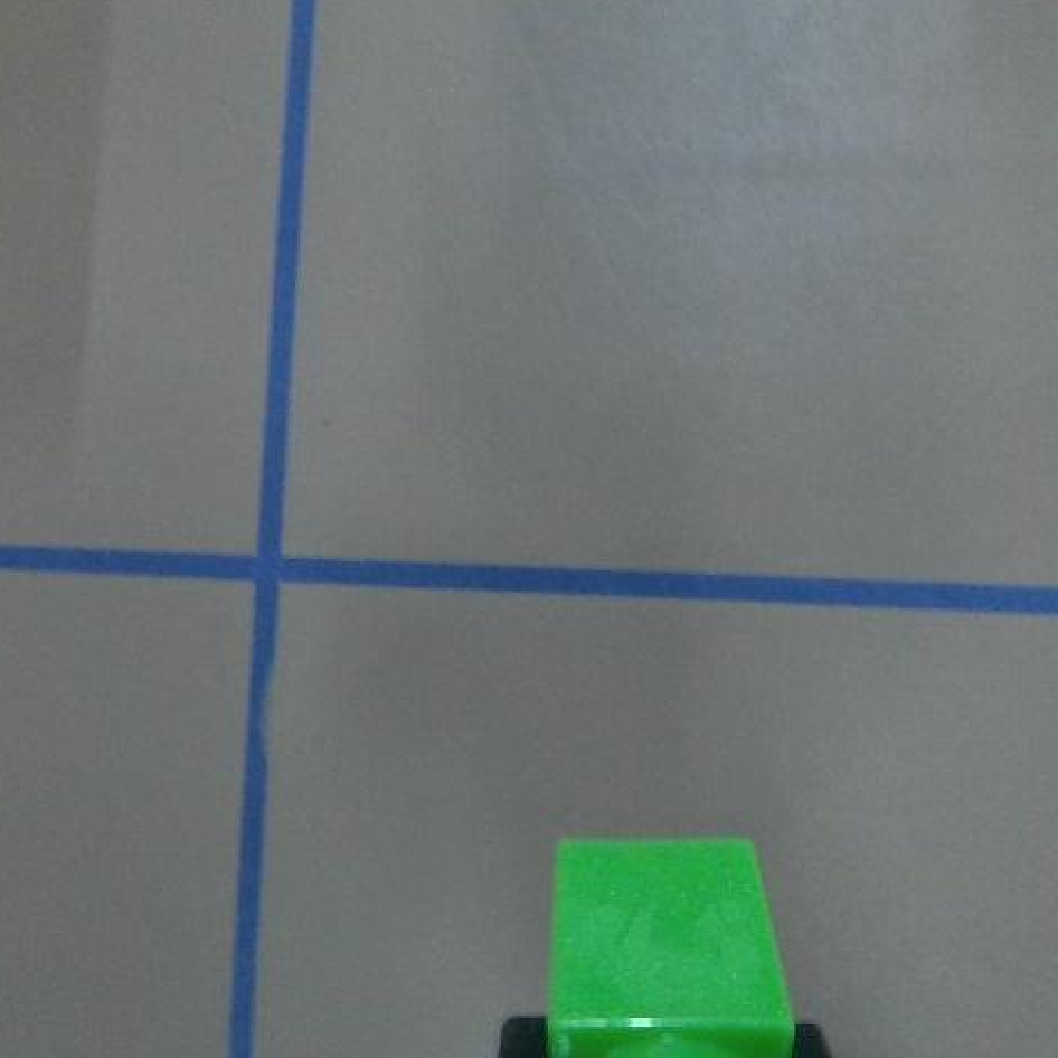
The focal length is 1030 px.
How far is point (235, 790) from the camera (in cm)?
39.5
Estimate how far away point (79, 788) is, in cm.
40.2
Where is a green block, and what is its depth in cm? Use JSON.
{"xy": [667, 969], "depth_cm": 15.0}
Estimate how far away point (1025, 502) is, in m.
0.37
